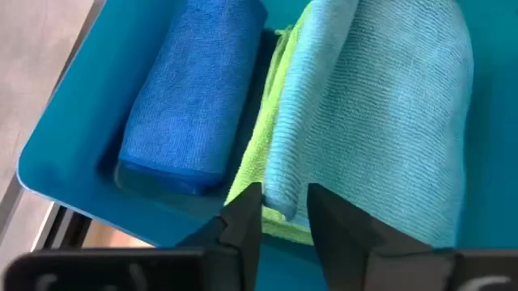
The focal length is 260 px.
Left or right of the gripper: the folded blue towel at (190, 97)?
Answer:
Left.
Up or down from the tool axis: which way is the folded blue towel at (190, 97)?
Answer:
Up.
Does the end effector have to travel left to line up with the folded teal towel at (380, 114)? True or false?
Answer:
False.
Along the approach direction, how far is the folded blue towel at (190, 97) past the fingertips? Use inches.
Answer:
About 3 inches.
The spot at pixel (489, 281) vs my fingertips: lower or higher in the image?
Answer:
The spot at pixel (489, 281) is lower in the image.
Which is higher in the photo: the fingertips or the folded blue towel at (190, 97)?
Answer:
In the photo, the folded blue towel at (190, 97) appears higher than the fingertips.
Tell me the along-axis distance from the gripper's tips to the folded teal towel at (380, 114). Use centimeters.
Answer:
About 3 centimeters.
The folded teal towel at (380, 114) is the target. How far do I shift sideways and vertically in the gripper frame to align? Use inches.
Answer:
Right 2 inches / up 1 inch.
